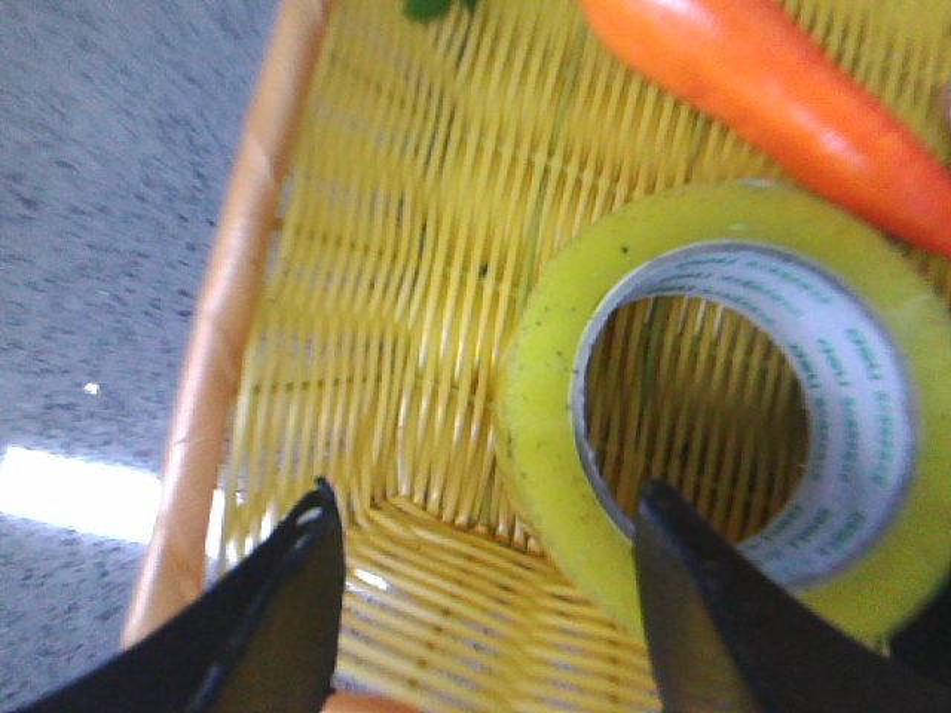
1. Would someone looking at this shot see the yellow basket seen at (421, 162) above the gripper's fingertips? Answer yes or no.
Yes.
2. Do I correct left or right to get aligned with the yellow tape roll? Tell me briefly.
Should be right.
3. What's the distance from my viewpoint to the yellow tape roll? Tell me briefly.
Somewhere near 17.6 cm.
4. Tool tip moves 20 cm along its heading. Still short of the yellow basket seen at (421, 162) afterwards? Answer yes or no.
no
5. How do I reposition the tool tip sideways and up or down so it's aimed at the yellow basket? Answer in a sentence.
It needs 1.8 cm to the left and 4.3 cm up.
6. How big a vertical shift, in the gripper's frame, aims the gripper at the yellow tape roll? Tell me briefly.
3.6 cm down relative to the gripper axis.
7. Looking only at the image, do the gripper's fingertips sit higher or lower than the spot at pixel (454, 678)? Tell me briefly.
In the image, the gripper's fingertips appear higher than the spot at pixel (454, 678).
